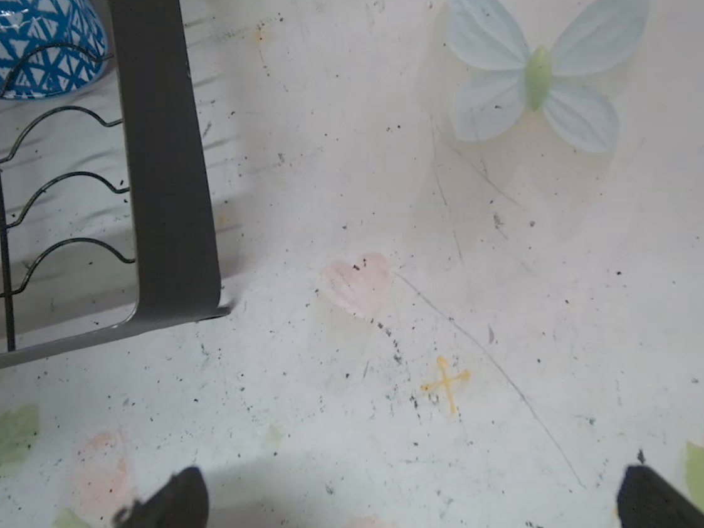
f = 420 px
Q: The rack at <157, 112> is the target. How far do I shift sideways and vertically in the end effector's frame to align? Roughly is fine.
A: 113 mm left / 54 mm up
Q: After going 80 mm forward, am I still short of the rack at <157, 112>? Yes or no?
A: yes
